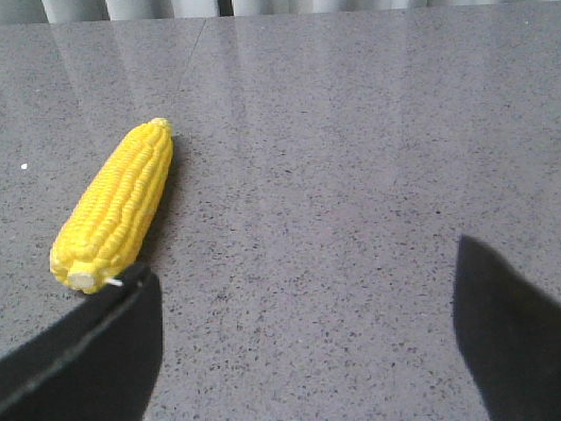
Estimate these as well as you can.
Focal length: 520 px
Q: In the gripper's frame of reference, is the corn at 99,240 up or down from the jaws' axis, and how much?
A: down 89 millimeters
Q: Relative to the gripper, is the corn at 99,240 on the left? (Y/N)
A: Y
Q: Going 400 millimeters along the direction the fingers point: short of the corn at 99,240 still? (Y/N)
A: N
